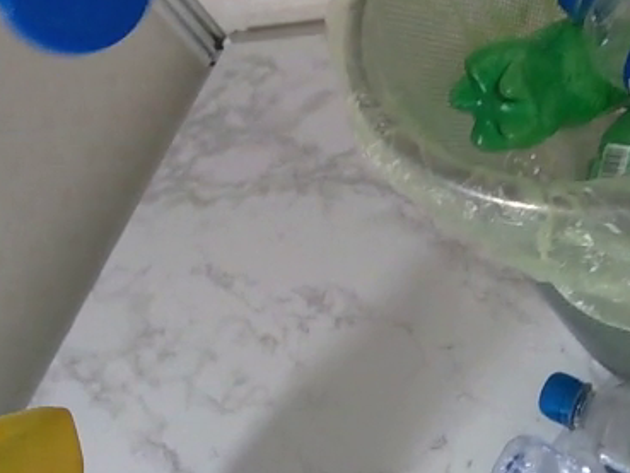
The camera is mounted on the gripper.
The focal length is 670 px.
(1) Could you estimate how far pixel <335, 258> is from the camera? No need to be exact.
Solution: About 62 cm.
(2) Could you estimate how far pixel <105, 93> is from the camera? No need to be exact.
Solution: About 86 cm.
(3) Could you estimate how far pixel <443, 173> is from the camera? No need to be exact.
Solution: About 23 cm.
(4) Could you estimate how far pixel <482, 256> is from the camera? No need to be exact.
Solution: About 54 cm.
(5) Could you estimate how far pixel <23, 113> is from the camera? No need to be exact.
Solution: About 78 cm.
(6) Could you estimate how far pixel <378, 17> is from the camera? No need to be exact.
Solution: About 32 cm.
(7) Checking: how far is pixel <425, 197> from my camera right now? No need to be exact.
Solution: About 24 cm.
